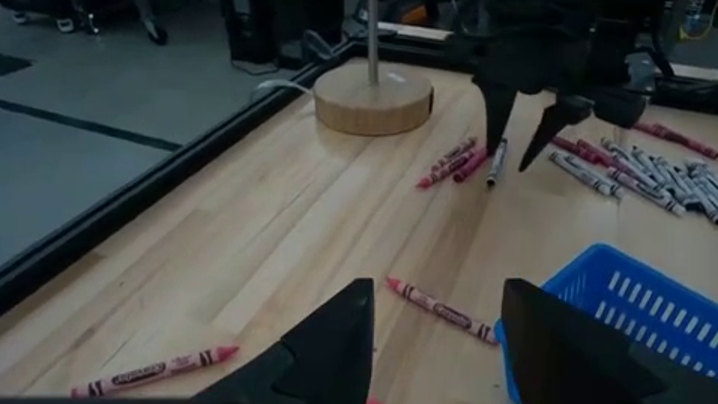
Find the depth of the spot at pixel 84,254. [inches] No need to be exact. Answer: Approx. 15 inches
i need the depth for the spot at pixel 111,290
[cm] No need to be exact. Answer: Approx. 36 centimetres
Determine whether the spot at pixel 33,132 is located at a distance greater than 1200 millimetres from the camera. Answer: Yes
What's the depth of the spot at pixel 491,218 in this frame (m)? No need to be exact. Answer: Approx. 0.42 metres
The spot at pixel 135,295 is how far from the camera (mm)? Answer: Approx. 356 millimetres
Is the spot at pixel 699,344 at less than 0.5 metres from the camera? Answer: Yes
